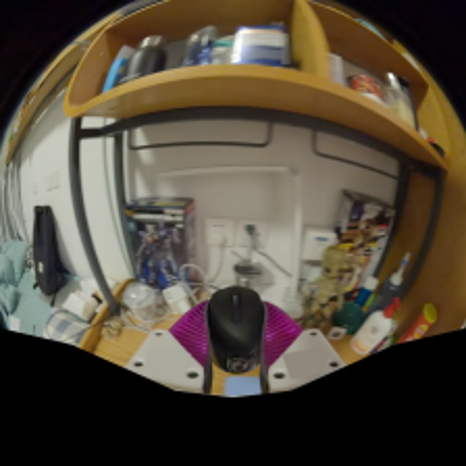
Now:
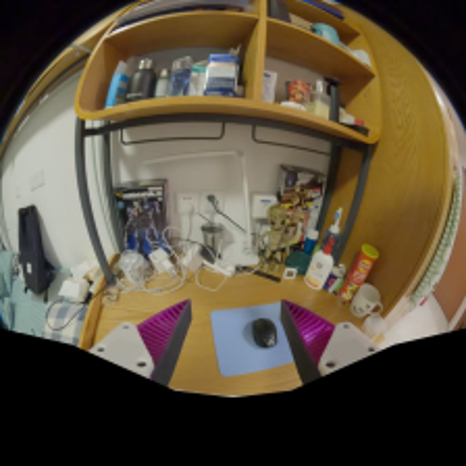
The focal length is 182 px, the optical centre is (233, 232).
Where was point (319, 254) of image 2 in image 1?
[376, 316]
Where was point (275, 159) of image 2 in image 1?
[338, 182]
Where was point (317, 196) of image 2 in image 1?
[382, 235]
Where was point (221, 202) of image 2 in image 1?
[264, 236]
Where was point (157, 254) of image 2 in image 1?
[173, 292]
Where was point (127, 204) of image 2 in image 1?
[140, 227]
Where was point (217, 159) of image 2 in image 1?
[261, 176]
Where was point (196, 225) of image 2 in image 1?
[228, 263]
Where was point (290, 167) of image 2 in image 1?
[355, 194]
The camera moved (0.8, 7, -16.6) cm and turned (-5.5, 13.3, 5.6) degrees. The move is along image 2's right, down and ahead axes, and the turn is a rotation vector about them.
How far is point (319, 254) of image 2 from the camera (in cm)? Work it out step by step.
Same point in image 1: (376, 316)
Lens distortion: too large to triangulate
Estimated depth ≈ 54.8 cm
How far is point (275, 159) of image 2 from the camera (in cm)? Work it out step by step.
Same point in image 1: (338, 182)
Lens distortion: too large to triangulate
Estimated depth ≈ 63.7 cm
